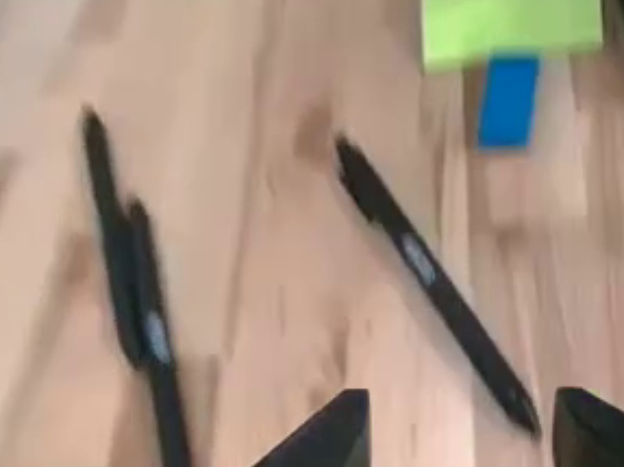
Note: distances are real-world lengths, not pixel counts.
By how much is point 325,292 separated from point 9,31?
0.274 meters

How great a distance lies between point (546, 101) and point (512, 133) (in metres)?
0.025

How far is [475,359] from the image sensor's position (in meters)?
0.223

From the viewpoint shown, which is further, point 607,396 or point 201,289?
point 201,289

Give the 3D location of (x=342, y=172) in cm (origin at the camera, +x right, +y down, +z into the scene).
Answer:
(1.3, -2.4, 28.8)

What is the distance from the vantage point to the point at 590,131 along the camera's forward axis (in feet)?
0.862

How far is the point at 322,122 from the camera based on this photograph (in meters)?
0.312

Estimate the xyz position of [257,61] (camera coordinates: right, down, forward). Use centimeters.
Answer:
(-2.4, -8.0, 34.8)

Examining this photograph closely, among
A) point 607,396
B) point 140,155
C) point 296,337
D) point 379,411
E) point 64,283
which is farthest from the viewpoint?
point 140,155

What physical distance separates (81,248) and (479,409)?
0.616 ft

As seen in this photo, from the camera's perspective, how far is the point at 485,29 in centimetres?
29.8

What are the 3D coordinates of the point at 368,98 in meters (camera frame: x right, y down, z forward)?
(0.026, -0.058, 0.311)

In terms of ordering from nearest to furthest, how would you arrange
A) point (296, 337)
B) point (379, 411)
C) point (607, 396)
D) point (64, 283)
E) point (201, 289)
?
1. point (607, 396)
2. point (379, 411)
3. point (296, 337)
4. point (201, 289)
5. point (64, 283)

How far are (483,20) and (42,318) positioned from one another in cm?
22.1

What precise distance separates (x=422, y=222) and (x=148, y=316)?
109mm

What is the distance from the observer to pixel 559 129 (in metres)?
0.268

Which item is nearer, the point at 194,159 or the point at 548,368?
the point at 548,368

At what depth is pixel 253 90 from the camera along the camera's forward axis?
33.8cm

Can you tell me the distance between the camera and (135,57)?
14.96 inches

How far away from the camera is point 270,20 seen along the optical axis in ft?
1.188

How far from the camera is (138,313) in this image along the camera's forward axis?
278 millimetres

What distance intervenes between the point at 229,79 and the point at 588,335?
208mm

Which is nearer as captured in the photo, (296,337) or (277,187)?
(296,337)
